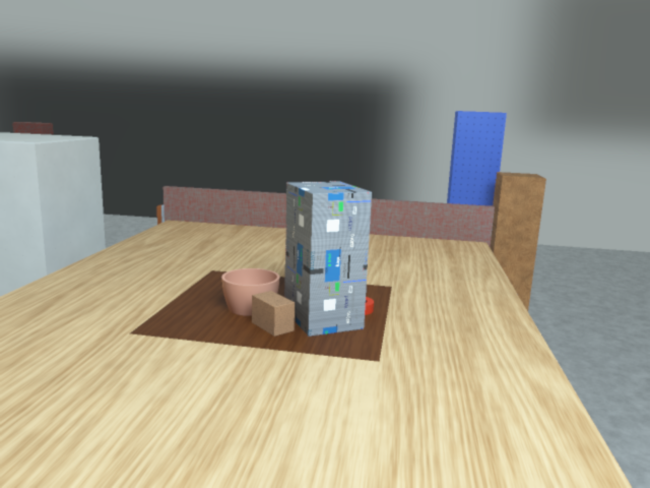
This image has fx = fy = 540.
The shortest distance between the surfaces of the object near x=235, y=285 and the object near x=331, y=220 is 11 mm.
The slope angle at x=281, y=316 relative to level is 90 degrees.
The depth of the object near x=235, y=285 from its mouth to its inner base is 60 mm.
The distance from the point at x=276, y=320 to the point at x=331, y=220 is 199 mm.
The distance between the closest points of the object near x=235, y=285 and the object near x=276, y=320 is 12 mm.
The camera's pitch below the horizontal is 14 degrees.
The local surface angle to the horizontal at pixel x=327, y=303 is 90 degrees.
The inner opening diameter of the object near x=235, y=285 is 102 mm.
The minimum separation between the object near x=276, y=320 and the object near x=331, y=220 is 16 mm.
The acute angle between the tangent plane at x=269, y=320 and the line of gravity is 0 degrees.
